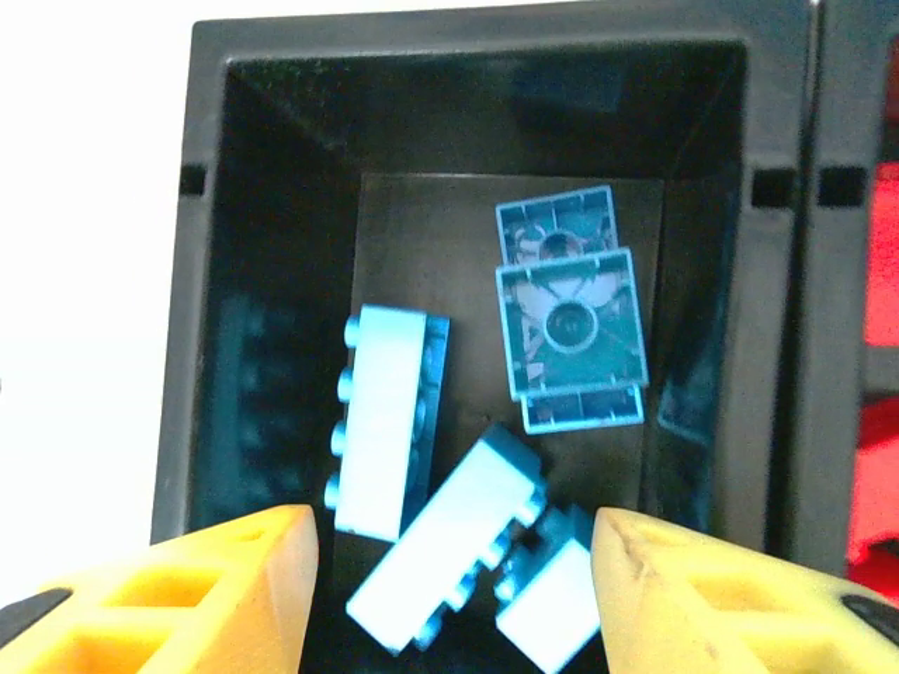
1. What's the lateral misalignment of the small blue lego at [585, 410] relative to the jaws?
1.4 inches to the right to line up with the small blue lego at [585, 410].
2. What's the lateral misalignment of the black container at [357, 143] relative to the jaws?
1.1 inches to the left to line up with the black container at [357, 143].
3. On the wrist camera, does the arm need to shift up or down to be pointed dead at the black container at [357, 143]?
The gripper should go up.
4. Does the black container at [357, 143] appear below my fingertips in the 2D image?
No.
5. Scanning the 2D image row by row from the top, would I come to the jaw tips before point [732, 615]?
Yes.
